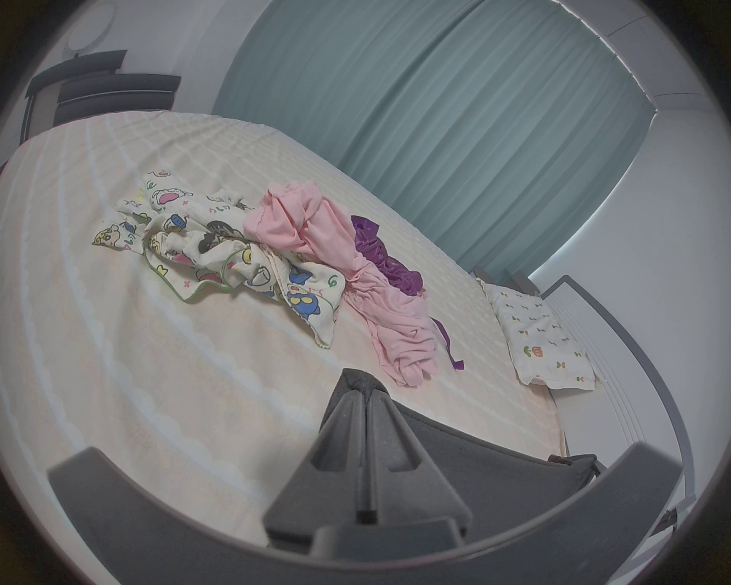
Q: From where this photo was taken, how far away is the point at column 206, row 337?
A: I'd say 159 mm.
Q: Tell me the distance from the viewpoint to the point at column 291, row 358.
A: The depth is 200 mm.
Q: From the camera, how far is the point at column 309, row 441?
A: 153 mm from the camera.
